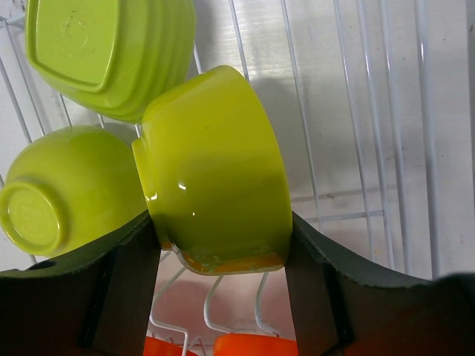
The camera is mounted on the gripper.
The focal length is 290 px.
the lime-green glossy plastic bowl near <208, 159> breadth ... 5.9 cm.
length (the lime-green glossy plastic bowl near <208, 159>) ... 8.8 cm.
